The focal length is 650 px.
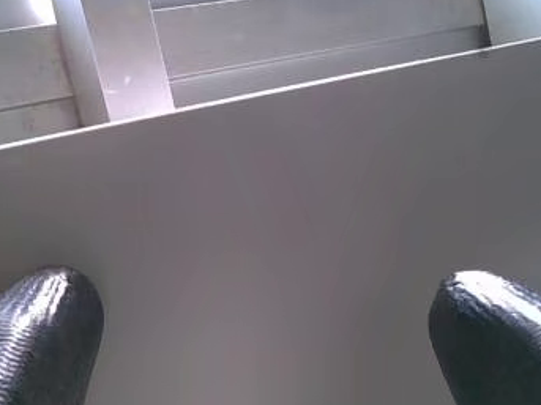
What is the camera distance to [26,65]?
0.20 metres

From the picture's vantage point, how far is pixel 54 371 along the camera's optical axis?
0.07 m

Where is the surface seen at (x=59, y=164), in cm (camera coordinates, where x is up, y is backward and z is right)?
(0.6, -10.2, -3.4)

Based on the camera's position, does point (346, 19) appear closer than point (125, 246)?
No

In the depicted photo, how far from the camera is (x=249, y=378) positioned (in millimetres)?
117

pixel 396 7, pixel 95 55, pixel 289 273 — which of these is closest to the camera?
pixel 289 273

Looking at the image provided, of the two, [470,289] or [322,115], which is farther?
[322,115]

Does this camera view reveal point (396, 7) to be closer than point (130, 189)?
No

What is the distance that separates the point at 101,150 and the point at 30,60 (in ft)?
0.38

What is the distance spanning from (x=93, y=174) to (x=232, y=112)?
0.03 metres

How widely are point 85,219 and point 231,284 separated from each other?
0.098 feet

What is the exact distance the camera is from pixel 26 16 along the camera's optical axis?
212 millimetres

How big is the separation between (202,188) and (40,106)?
11.3 cm

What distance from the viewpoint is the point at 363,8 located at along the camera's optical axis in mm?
270

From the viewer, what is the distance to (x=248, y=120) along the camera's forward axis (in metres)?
0.12

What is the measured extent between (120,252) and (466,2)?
24.2cm

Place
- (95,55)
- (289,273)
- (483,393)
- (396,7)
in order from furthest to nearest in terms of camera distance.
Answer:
(396,7) > (95,55) > (289,273) > (483,393)

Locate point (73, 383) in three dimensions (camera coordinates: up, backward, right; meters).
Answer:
(-0.023, -0.081, -0.025)

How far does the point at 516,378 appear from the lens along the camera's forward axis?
0.252ft

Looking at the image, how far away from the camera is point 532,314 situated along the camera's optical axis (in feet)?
0.27

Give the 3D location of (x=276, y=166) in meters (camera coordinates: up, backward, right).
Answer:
(0.007, -0.123, 0.001)

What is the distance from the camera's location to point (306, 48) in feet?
0.84
